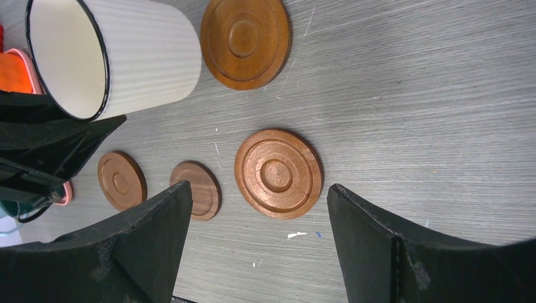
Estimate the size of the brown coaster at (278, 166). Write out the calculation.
Real size: about 10.8 cm
Opposite edges: (278, 129), (278, 218)
Size in the image = 218 - 129 = 89 px
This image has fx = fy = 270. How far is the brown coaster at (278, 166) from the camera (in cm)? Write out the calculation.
Depth = focal length * real size / size in the image = 270 * 10.8 / 89 = 32.8 cm
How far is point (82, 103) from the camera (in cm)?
21.3
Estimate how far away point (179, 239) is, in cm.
12.7
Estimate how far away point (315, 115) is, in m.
0.288
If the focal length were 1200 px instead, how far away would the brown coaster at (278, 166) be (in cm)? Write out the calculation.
Depth = focal length * real size / size in the image = 1200 * 10.8 / 89 = 145.6 cm
